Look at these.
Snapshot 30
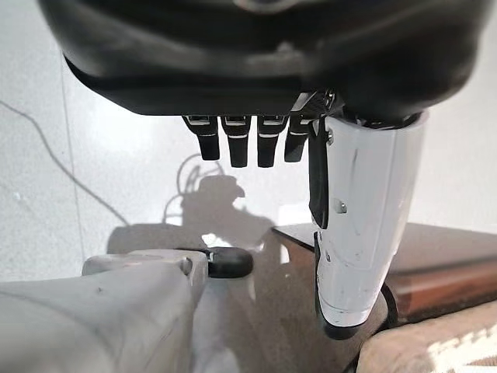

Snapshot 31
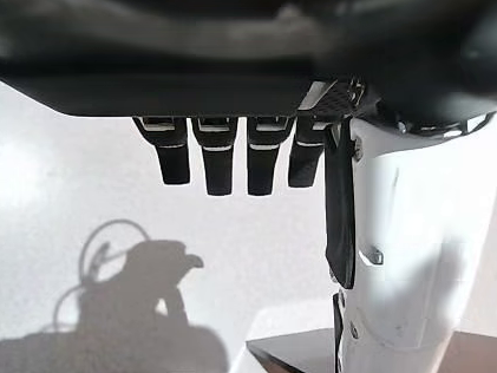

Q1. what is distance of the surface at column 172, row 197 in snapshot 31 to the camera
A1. Depth: 24.4 inches.

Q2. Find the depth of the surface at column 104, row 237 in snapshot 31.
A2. It's about 22.4 inches away.

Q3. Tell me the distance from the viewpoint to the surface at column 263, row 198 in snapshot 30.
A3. Somewhere near 22.9 inches.

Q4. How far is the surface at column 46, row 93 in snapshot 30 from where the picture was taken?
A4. That's 21.2 inches.

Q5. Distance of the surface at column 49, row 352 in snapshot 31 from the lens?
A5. 19.5 inches, roughly.

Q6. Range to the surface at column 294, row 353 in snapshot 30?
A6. That's 21.4 inches.

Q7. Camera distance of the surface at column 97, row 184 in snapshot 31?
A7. Roughly 23.5 inches from the viewpoint.

